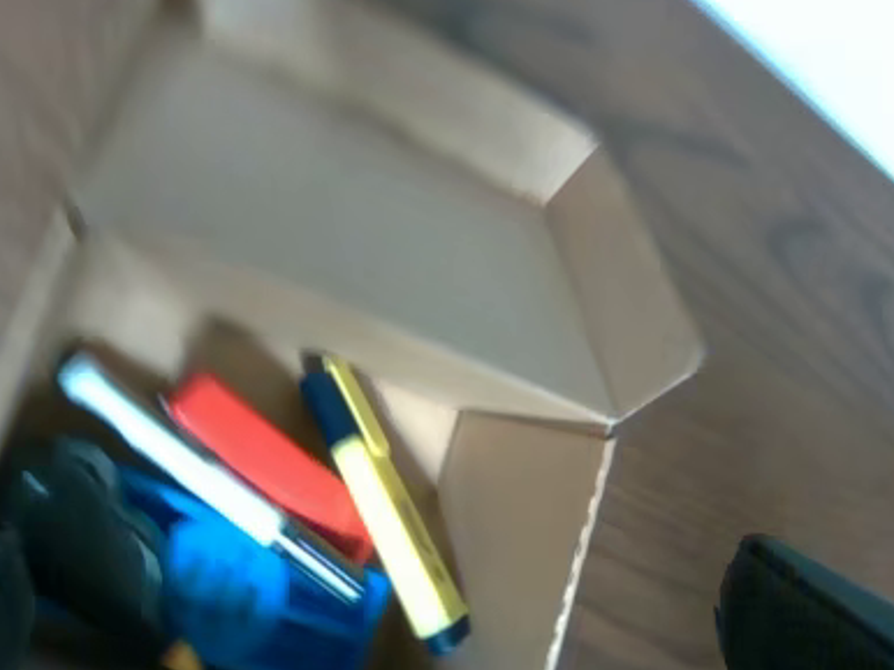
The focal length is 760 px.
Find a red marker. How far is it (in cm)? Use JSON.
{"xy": [211, 413], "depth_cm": 26.5}
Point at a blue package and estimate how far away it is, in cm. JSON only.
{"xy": [267, 629], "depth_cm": 28.2}
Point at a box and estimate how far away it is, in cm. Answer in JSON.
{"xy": [341, 200], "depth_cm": 27.1}
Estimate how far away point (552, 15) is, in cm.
38.4
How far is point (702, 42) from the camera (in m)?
0.43
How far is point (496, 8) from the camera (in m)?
0.37
